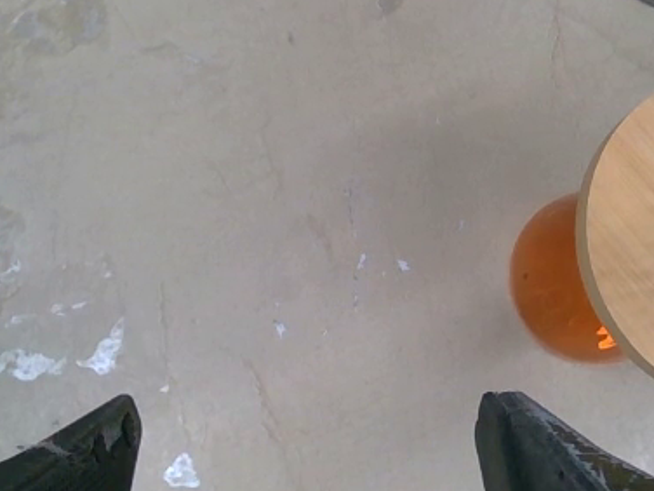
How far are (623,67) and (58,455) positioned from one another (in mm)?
391

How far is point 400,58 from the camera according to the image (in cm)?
41.1

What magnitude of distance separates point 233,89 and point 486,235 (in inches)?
6.08

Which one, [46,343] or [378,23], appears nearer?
[46,343]

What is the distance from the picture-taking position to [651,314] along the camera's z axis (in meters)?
0.24

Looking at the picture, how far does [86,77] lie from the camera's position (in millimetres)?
403

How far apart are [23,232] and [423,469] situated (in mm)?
235

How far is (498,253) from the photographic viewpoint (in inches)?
15.46

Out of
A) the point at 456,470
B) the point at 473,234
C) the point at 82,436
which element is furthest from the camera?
the point at 473,234

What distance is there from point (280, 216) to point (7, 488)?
0.30 metres

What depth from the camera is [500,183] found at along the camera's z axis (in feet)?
1.31

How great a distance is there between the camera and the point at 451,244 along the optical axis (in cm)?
39.2

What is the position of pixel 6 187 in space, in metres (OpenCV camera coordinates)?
(-0.163, -0.029, 0.390)

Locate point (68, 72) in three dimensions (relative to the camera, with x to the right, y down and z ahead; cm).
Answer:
(-13.5, -9.0, 40.3)

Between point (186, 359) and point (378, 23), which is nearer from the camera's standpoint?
point (186, 359)

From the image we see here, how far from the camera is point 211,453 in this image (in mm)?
367

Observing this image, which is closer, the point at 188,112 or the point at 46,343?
the point at 46,343

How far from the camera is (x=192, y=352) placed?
0.38m

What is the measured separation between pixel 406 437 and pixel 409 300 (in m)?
0.07

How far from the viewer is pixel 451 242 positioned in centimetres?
39.2

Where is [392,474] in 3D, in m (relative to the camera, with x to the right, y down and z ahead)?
(0.033, 0.115, 0.368)

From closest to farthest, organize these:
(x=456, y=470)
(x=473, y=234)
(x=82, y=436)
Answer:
1. (x=82, y=436)
2. (x=456, y=470)
3. (x=473, y=234)

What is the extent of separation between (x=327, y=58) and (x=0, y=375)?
0.766 feet
